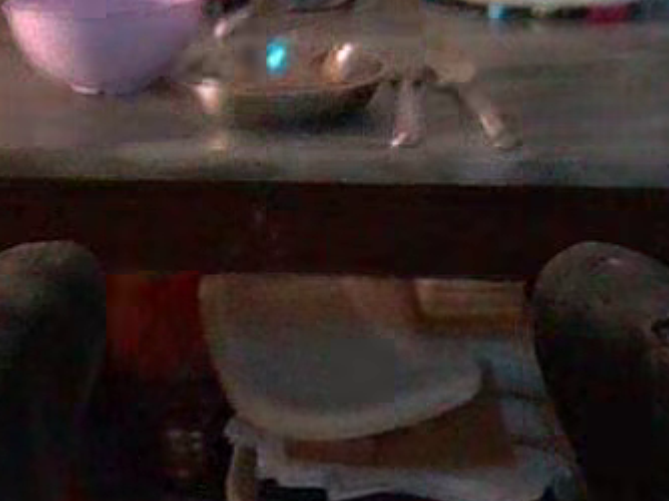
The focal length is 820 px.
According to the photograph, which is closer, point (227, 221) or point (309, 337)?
point (227, 221)

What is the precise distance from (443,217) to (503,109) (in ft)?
0.388

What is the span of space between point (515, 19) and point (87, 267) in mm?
780

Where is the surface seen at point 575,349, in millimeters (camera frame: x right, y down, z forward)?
(27, 11, 96)

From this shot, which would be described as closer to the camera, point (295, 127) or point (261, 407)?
point (295, 127)

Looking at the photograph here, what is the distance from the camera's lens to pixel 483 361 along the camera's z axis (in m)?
0.992

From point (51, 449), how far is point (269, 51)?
53.8 centimetres

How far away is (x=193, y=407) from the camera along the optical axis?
1.143m

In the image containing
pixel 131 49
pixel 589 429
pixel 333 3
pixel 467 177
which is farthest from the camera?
pixel 333 3

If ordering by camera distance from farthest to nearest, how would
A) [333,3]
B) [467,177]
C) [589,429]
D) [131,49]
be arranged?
1. [333,3]
2. [131,49]
3. [467,177]
4. [589,429]

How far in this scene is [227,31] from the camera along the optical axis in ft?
2.531

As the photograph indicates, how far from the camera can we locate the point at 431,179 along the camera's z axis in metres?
0.469

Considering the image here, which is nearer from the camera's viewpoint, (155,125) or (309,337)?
(155,125)

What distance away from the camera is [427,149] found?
1.595 feet

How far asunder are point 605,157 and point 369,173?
13.5 centimetres

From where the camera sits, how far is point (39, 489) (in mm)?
75

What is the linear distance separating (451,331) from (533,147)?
533 mm

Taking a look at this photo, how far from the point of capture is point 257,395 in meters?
0.923

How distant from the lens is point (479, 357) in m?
0.983

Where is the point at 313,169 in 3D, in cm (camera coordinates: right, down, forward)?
(-1.3, -4.7, 47.2)

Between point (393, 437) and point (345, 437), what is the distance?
2.31 inches

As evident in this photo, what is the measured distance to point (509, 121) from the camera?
53.1 centimetres

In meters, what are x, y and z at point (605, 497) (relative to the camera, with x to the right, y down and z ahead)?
(0.028, 0.026, 0.086)
